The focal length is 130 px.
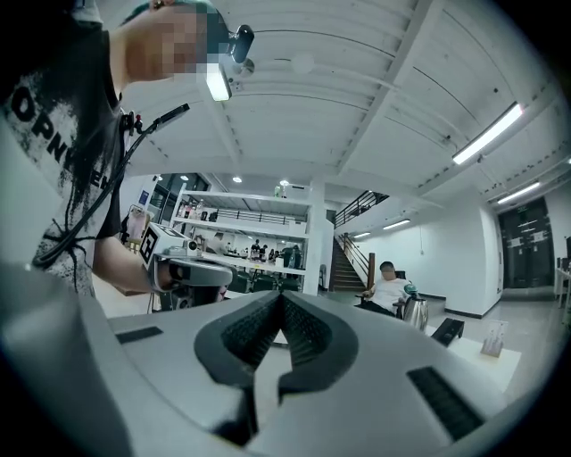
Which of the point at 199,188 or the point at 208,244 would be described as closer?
the point at 208,244

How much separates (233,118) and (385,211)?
4612 millimetres

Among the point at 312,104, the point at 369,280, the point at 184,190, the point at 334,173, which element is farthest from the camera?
the point at 369,280

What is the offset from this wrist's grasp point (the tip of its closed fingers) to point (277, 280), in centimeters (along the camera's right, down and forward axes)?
(-7.1, 66.9, 159.9)

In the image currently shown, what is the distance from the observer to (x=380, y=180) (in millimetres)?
2353

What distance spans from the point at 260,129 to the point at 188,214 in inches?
64.46

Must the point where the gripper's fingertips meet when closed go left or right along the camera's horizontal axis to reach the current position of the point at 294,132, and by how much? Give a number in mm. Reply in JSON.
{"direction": "right", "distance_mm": 173}

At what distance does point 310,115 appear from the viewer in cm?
146.3

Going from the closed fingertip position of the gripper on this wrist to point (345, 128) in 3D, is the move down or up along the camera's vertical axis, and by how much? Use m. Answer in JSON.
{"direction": "up", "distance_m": 1.421}

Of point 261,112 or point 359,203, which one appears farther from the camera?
point 359,203

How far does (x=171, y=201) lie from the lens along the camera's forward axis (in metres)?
5.050

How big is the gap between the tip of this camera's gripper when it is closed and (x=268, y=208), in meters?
2.020

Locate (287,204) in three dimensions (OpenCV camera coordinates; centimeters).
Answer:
(5.4, -29.3, 183.8)

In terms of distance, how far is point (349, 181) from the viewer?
238.5cm

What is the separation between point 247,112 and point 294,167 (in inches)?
48.94

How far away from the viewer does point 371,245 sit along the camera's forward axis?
563.4 centimetres

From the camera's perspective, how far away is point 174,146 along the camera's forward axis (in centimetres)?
209.4

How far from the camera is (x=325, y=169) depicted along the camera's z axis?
2.366 meters

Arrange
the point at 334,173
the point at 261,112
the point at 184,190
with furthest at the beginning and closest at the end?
the point at 334,173 > the point at 184,190 > the point at 261,112

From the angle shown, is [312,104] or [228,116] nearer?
[312,104]

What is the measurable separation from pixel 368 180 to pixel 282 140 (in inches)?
71.48

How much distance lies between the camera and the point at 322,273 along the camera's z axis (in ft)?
13.040

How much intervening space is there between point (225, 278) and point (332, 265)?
4.400m

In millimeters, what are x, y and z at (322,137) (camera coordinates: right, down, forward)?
(588, -1354, 1789)

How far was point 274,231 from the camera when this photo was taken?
1.640 m

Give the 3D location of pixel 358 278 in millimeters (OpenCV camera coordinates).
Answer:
(2677, 1871, 4319)

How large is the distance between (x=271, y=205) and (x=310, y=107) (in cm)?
142.6
